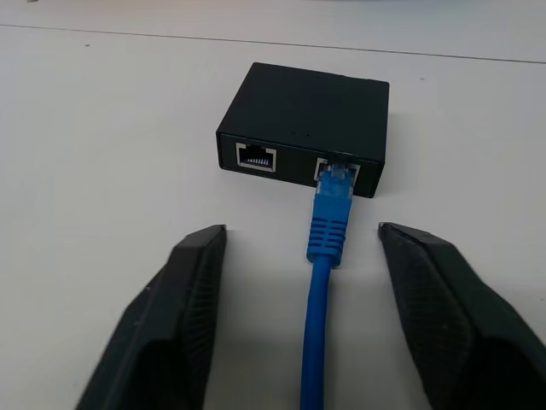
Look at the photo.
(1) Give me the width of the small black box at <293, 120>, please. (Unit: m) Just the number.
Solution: 0.056
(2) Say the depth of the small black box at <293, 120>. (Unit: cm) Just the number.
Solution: 11.9
